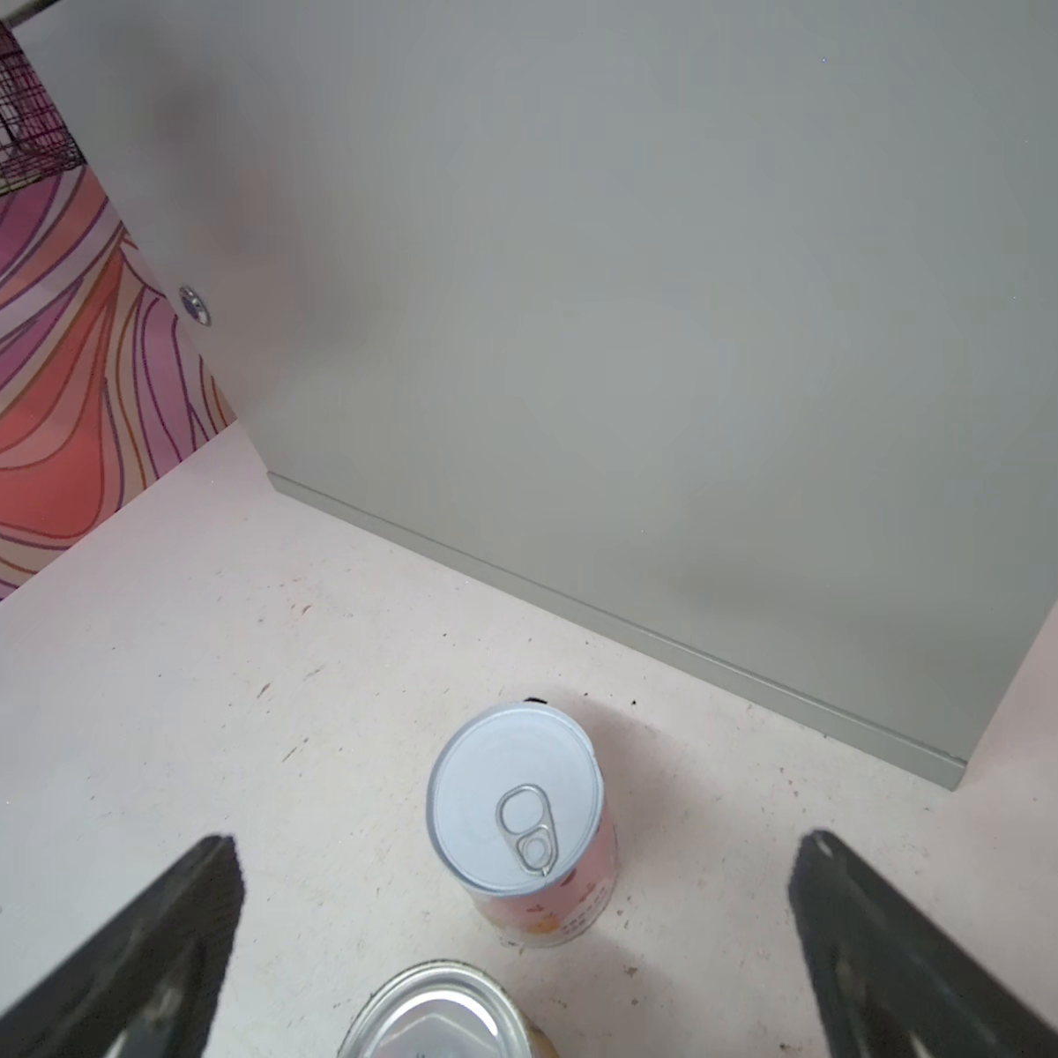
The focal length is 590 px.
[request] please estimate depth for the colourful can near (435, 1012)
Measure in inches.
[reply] It's 7.3 inches away.
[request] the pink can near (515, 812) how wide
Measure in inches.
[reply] 2.7 inches wide.
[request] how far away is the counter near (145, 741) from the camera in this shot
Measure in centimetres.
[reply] The depth is 38.3 centimetres.
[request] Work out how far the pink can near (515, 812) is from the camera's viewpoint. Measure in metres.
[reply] It's about 0.238 metres away.
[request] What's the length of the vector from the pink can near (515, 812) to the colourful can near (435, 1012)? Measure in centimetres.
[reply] Looks like 6.8 centimetres.
